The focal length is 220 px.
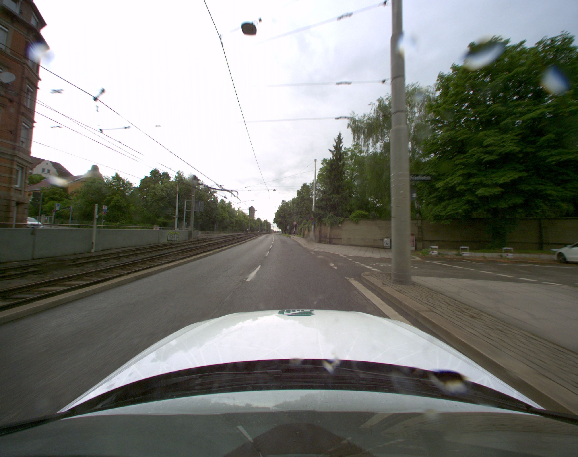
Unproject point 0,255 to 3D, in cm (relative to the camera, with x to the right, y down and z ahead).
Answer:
(-1239, 117, 915)

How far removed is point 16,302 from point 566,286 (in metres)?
13.7

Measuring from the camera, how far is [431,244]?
2021 centimetres

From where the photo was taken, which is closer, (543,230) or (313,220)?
(543,230)

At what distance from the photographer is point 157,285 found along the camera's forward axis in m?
6.01

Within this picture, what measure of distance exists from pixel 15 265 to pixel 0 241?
5.02ft

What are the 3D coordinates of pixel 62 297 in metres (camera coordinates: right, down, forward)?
(-4.93, 1.48, 4.62)

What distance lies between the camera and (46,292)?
6074mm

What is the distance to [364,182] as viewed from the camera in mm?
23765

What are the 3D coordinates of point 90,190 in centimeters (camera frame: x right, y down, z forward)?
(-3674, -666, 3928)

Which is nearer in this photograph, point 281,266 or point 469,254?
point 281,266

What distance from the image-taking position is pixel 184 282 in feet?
21.2

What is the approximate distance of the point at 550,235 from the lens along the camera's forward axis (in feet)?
56.9

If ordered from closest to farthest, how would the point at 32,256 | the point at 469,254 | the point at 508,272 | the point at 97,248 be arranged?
the point at 508,272 < the point at 32,256 < the point at 97,248 < the point at 469,254

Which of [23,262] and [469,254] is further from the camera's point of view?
[469,254]

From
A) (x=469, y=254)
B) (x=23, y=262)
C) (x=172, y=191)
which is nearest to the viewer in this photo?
(x=23, y=262)

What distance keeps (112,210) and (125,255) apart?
1450 inches

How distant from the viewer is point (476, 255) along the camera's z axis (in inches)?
621

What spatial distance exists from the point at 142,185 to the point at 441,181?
71.4 m

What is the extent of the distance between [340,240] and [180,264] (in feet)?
56.1

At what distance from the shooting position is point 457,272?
317 inches

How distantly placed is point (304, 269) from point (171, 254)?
374 inches

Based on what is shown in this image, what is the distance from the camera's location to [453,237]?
64.5 feet
